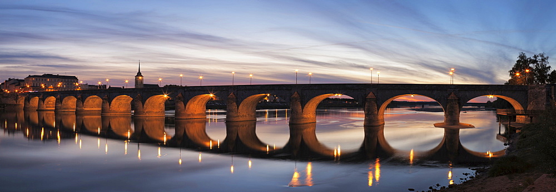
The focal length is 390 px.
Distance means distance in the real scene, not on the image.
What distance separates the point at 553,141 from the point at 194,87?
2383 inches

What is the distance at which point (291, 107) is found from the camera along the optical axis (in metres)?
58.5

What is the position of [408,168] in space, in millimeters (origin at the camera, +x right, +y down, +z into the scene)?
(8268, 4636, 24906)

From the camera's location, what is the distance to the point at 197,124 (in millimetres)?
61438

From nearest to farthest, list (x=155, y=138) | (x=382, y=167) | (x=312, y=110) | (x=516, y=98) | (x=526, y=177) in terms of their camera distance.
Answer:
(x=526, y=177) < (x=382, y=167) < (x=155, y=138) < (x=516, y=98) < (x=312, y=110)

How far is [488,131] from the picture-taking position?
4994 cm

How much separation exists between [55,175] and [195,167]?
804 cm

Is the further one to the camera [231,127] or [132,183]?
[231,127]

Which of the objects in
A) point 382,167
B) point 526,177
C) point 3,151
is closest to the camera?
point 526,177

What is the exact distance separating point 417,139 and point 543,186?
27170 millimetres

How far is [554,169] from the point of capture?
14367 mm

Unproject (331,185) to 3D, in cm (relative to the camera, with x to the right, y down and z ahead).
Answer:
(275, 462, 2033)

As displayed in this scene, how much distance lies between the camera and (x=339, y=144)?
1476 inches

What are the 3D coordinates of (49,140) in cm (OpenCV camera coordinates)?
(-2376, 465, 4078)

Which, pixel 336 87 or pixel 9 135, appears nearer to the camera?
pixel 9 135

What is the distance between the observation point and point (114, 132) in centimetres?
4928

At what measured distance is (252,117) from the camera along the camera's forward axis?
227 feet

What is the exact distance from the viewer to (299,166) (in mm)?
25797

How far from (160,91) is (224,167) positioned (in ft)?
177

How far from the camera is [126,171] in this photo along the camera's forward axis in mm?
24172

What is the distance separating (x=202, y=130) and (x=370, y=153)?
87.4 ft

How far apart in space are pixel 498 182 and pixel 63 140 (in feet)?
132
